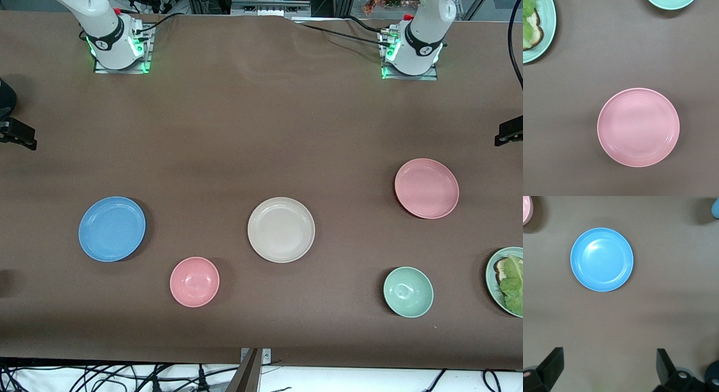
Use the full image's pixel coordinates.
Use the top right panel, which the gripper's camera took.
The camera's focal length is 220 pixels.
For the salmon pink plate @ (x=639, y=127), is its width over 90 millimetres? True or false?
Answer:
True.
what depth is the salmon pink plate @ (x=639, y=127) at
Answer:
55.6 centimetres.
